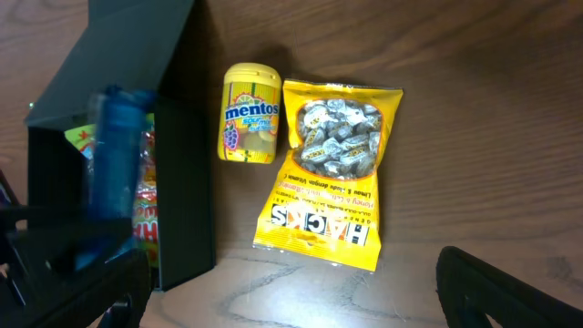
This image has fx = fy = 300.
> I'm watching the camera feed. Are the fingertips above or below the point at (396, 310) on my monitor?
Above
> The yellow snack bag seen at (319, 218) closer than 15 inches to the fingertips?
Yes
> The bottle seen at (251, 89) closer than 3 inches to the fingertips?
No
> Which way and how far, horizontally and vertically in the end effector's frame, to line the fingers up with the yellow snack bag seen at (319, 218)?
Right 1.0 inches; down 3.2 inches
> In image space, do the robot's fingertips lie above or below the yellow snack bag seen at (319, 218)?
Below
